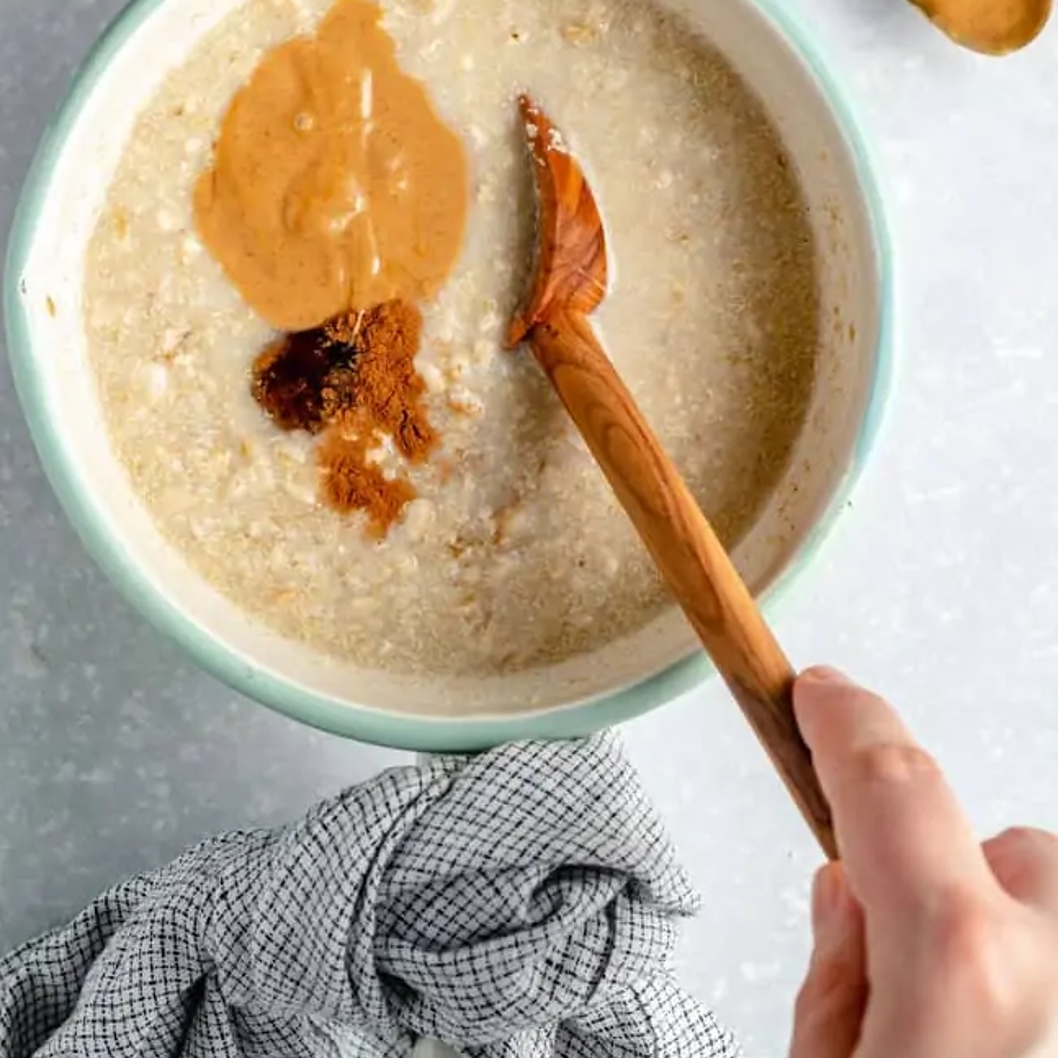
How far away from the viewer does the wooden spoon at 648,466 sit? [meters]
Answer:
0.557 meters
